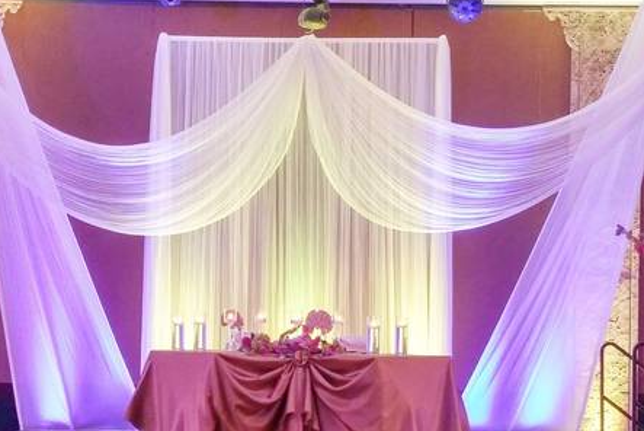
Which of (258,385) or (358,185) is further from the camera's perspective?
(358,185)

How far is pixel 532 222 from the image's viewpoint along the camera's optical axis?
26.9ft

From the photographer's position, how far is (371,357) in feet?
19.1

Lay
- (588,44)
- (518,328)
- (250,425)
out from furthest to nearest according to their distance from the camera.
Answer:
(588,44)
(518,328)
(250,425)

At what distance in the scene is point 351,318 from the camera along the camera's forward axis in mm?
7912

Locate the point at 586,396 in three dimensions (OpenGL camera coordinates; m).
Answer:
(1.60, -1.09, -6.75)

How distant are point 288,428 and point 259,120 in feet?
7.23

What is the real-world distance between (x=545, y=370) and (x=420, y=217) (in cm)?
121

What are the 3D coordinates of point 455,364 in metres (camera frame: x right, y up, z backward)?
(0.98, -1.09, -8.15)

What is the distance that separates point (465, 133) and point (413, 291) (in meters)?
1.79

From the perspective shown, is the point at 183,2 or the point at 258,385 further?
the point at 183,2

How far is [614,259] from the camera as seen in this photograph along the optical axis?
6465 millimetres

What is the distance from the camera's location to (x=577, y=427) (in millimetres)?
6876

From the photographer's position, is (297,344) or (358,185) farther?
(358,185)

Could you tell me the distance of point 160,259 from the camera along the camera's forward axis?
7958 mm

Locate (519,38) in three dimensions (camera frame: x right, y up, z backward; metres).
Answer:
(1.45, 1.30, -8.28)

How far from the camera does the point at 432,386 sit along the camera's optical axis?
588 cm

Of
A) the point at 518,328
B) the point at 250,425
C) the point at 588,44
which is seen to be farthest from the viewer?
the point at 588,44

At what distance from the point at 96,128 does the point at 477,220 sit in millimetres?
3099

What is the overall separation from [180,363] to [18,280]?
4.35 feet

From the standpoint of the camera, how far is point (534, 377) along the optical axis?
22.7 feet

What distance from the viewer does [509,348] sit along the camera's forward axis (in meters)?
6.94

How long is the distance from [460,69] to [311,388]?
3319 millimetres
